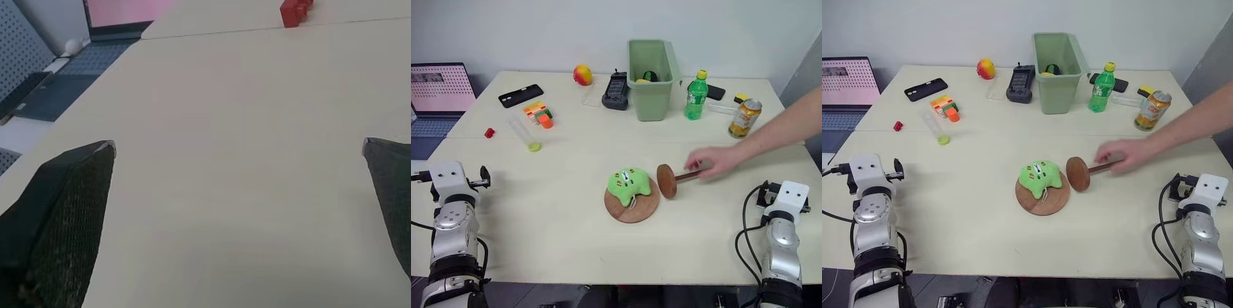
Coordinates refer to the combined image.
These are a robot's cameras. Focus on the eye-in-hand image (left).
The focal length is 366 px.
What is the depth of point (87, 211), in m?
0.08
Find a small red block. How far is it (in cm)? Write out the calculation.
Pixel: (296, 5)
Edges: (283, 0), (307, 12)
Size in the image = √((307 − 283)² + (12 − 0)²) = 27 px
True size ≈ 2.2 cm
Depth = focal length × true size / size in the image = 366 × 2.2 / 27 = 29.8 cm
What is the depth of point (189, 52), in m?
0.32
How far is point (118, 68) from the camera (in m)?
0.36
